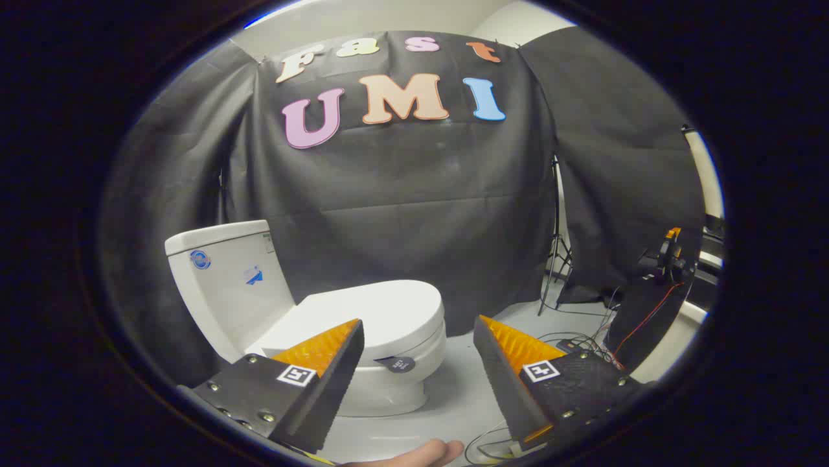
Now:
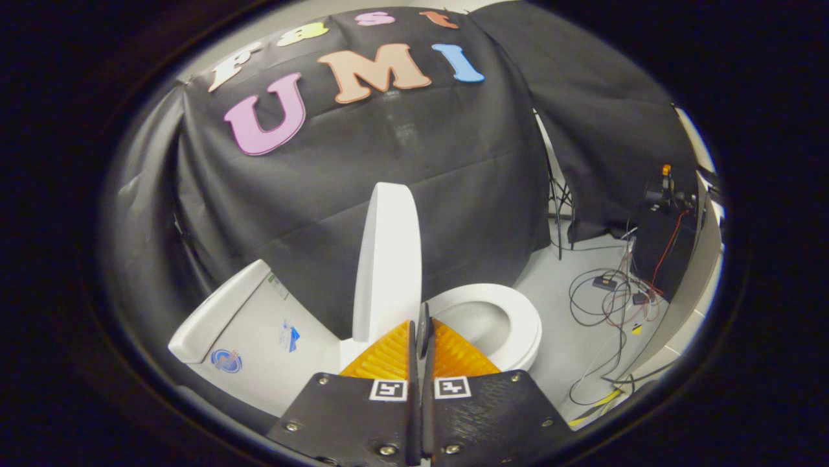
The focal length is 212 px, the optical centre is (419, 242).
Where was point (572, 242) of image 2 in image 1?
[560, 303]
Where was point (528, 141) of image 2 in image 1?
[533, 187]
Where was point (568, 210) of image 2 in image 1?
[567, 270]
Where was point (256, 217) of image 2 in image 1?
[278, 194]
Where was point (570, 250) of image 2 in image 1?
[553, 309]
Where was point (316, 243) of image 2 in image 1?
[313, 228]
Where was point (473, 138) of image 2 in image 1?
[473, 175]
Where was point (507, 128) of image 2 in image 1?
[512, 171]
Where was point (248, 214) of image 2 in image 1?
[274, 190]
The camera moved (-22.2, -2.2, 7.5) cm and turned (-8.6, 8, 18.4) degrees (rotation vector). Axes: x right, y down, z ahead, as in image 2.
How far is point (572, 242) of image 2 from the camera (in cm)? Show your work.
Match in image 1: (560, 303)
Lens distortion: too large to triangulate
Estimated depth ≈ 110.4 cm
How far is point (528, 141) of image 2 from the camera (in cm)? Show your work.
Match in image 1: (533, 187)
Lens distortion: too large to triangulate
Estimated depth ≈ 76.6 cm
